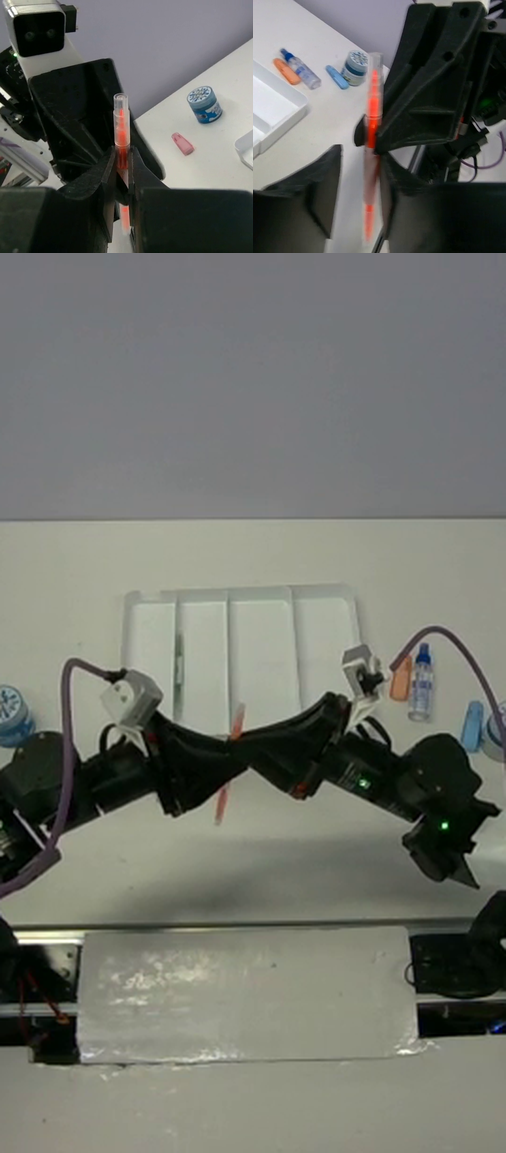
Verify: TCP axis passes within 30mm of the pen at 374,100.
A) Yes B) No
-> B
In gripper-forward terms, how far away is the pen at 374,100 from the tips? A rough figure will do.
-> 9mm
